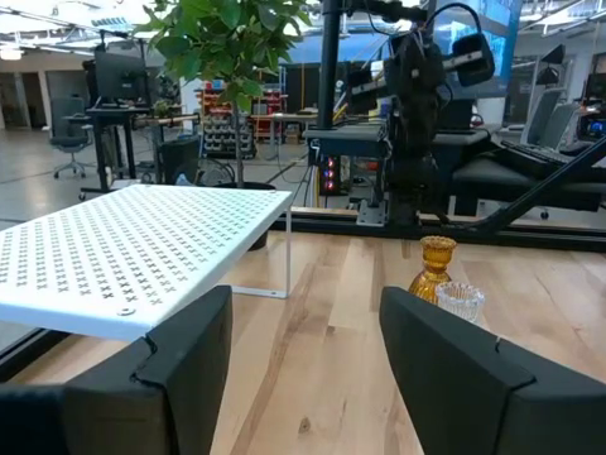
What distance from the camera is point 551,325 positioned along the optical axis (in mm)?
478

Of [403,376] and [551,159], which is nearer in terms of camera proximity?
[403,376]

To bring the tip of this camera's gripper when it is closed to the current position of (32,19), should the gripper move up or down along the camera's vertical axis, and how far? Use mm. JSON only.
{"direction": "up", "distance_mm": 2248}

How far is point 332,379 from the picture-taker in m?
0.375

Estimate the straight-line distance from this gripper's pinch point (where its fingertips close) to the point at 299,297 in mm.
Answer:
406

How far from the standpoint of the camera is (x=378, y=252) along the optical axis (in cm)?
64.2

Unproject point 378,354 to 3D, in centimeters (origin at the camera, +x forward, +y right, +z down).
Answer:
(41.4, 7.4, 12.7)

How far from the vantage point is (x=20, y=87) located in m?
4.375

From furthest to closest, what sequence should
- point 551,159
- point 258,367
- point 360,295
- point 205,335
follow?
point 551,159 > point 360,295 > point 258,367 > point 205,335

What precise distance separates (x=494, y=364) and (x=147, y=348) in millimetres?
57

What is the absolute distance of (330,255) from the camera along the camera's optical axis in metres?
0.626

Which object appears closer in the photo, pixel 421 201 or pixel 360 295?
pixel 360 295

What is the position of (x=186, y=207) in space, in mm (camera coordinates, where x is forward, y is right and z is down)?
(362, -106, -18)

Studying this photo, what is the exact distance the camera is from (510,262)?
0.630m

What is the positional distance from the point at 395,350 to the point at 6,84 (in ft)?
18.608

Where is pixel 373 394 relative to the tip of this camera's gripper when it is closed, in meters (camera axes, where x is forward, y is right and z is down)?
(0.250, 0.059, 0.126)

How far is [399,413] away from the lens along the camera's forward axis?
33.7cm

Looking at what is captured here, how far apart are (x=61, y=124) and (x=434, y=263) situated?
443.0 centimetres

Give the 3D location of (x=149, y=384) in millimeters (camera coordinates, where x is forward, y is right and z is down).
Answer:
(56, -22, 22)

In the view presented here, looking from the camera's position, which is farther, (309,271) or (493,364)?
(309,271)

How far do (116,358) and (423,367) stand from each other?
0.193ft

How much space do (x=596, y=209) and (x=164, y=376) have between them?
0.896m

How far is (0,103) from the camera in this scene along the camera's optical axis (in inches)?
174.21

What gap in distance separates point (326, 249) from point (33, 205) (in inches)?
123.61

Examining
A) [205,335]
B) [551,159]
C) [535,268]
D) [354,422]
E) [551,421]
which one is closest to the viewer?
[551,421]

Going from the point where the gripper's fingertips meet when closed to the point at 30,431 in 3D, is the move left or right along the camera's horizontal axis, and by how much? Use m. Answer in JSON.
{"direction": "left", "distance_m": 0.025}

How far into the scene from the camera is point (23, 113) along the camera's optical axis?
14.713ft
